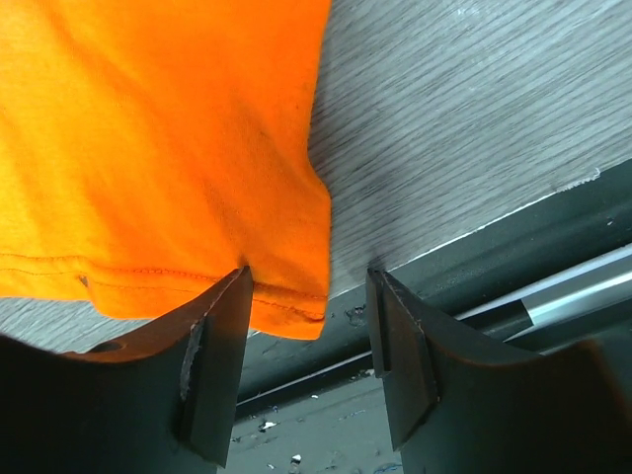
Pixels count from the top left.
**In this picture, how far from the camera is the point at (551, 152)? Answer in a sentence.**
The point at (551, 152) lies at roughly 120 millimetres from the camera.

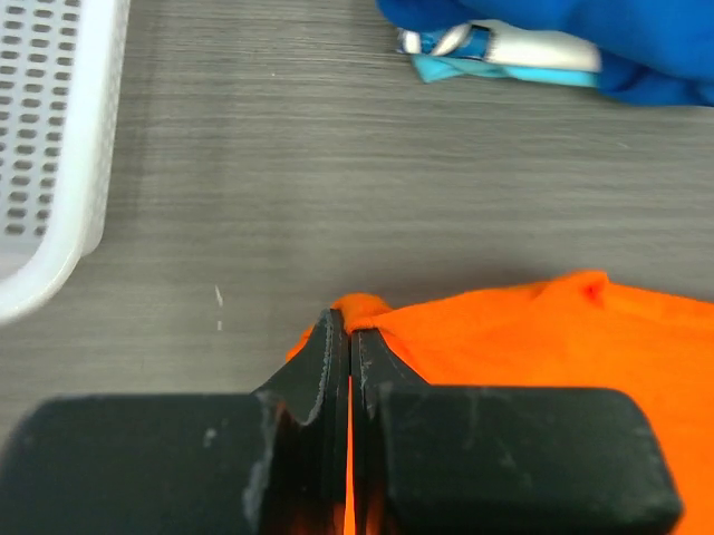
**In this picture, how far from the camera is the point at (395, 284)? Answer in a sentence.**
The point at (395, 284) lies at roughly 276 millimetres from the camera.

